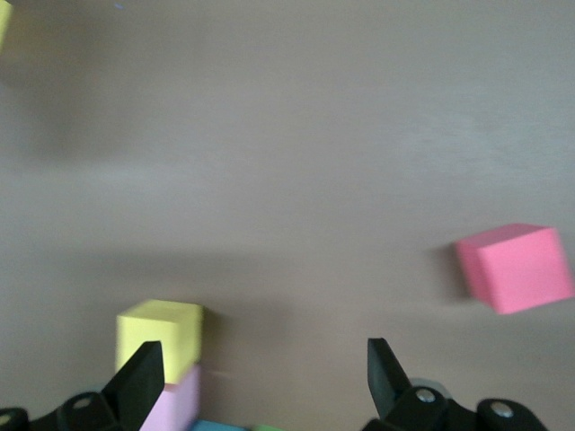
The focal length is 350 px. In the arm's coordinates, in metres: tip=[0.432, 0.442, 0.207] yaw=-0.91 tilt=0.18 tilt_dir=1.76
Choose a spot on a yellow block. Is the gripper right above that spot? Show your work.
Yellow block: pixel (171, 322)
Going straight down, the gripper lands at: (309, 265)
Error right in the picture ≈ -0.129 m
Error up in the picture ≈ -0.047 m
Picture right, in the arm's axes = (cos(yaw), sin(yaw)) = (cos(-0.91), sin(-0.91)) = (0.614, -0.790)
Picture up, in the arm's axes = (-sin(yaw), cos(yaw)) = (0.790, 0.614)
Move = error right × picture right + error up × picture up = -0.129 × (0.614, -0.790) + (-0.047) × (0.790, 0.614) = (-0.116, 0.073) m
Target = tip + move = (0.432, 0.442) + (-0.116, 0.073) = (0.316, 0.515) m
Length of the move = √((-0.116)² + 0.073²) = 0.137 m
Lined up (within 0.02 m)? 0.137 ≥ 0.02, so no
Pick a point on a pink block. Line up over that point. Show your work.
Pink block: pixel (176, 408)
Going straight down, the gripper lands at: (309, 265)
Error right in the picture ≈ -0.127 m
Error up in the picture ≈ -0.134 m
Picture right, in the arm's axes = (cos(yaw), sin(yaw)) = (cos(-0.91), sin(-0.91)) = (0.614, -0.790)
Picture up, in the arm's axes = (-sin(yaw), cos(yaw)) = (0.790, 0.614)
Move = error right × picture right + error up × picture up = -0.127 × (0.614, -0.790) + (-0.134) × (0.790, 0.614) = (-0.184, 0.018) m
Target = tip + move = (0.432, 0.442) + (-0.184, 0.018) = (0.248, 0.460) m
Length of the move = √((-0.184)² + 0.018²) = 0.185 m
Already lined up (within 0.02 m)? 0.185 ≥ 0.02, so no
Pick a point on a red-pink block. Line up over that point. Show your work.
Red-pink block: pixel (516, 267)
Going straight down, the gripper lands at: (309, 265)
Error right in the picture ≈ 0.179 m
Error up in the picture ≈ 0.012 m
Picture right, in the arm's axes = (cos(yaw), sin(yaw)) = (cos(-0.91), sin(-0.91)) = (0.614, -0.790)
Picture up, in the arm's axes = (-sin(yaw), cos(yaw)) = (0.790, 0.614)
Move = error right × picture right + error up × picture up = 0.179 × (0.614, -0.790) + 0.012 × (0.790, 0.614) = (0.119, -0.134) m
Target = tip + move = (0.432, 0.442) + (0.119, -0.134) = (0.551, 0.308) m
Length of the move = √(0.119² + (-0.134)²) = 0.179 m
Already lined up (within 0.02 m)? 0.179 ≥ 0.02, so no
